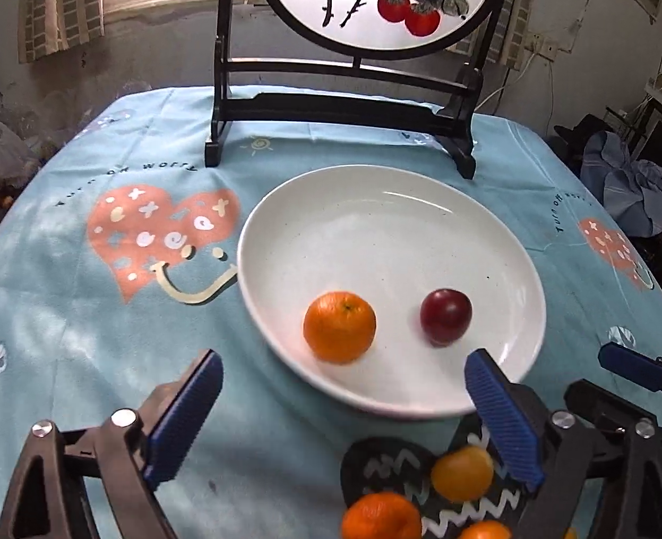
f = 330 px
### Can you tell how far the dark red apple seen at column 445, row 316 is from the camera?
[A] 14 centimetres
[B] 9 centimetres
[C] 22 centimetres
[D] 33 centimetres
[C]

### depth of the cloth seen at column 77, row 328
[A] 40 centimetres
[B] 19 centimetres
[B]

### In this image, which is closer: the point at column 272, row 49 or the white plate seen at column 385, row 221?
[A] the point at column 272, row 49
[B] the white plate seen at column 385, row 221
[B]

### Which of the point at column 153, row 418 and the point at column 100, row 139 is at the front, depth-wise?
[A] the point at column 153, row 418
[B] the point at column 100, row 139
[A]

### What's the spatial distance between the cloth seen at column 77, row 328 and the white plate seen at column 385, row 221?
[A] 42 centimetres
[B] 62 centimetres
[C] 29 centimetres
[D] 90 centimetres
[C]

